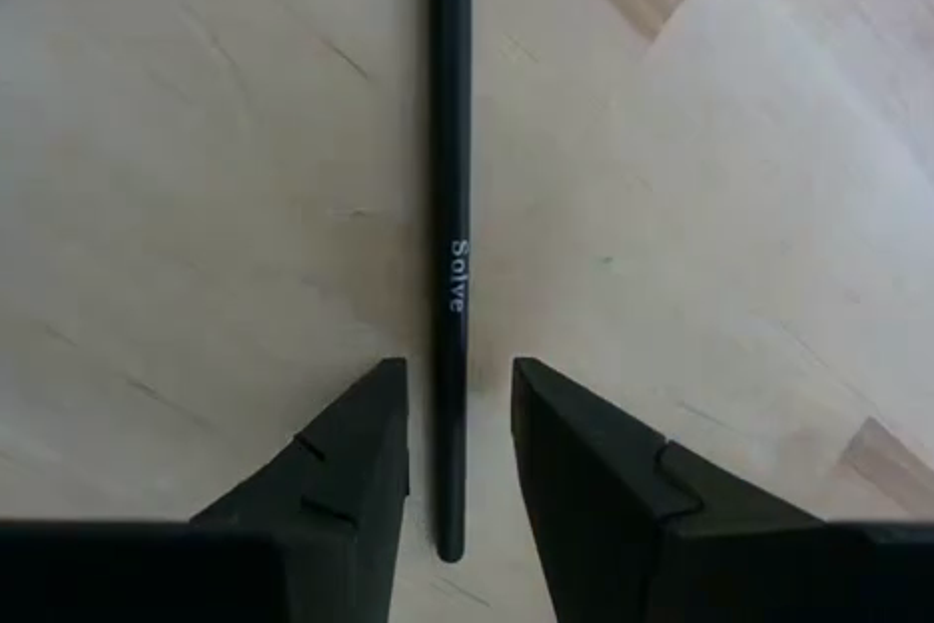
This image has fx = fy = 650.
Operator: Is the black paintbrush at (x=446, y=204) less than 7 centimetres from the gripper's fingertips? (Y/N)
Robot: Y
